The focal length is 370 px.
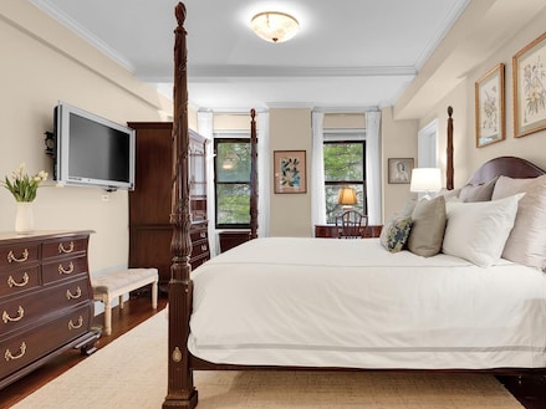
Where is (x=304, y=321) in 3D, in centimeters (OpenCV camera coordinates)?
(16, 56, 176)

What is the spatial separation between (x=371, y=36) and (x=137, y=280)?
125 inches

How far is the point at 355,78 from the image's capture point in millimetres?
4348

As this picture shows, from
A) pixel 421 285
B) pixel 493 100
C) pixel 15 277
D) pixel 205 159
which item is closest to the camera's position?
pixel 421 285

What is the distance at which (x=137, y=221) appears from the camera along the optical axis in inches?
177

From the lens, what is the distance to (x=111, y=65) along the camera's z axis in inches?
159

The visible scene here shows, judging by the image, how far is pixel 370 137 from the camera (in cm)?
562

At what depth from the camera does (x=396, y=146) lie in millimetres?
5473

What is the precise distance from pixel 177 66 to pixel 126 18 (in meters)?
1.84

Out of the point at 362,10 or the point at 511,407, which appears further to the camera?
the point at 362,10

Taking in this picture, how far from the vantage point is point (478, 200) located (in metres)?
2.46

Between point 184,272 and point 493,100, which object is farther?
point 493,100

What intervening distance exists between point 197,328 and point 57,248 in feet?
4.12

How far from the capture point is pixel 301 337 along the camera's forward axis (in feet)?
5.76

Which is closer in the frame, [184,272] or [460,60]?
[184,272]

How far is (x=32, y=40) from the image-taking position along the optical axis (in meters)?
3.11

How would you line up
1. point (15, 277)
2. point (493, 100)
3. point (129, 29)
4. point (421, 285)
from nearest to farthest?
point (421, 285) < point (15, 277) < point (493, 100) < point (129, 29)

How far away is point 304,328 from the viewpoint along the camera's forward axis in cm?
176

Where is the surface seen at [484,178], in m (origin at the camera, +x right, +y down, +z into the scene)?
(1.74, -0.21, 2.82)

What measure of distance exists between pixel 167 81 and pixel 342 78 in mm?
2082

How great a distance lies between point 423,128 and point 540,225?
3638 millimetres

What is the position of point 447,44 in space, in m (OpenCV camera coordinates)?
(1.56, -1.43, 3.10)

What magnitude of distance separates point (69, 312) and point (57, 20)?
2385mm
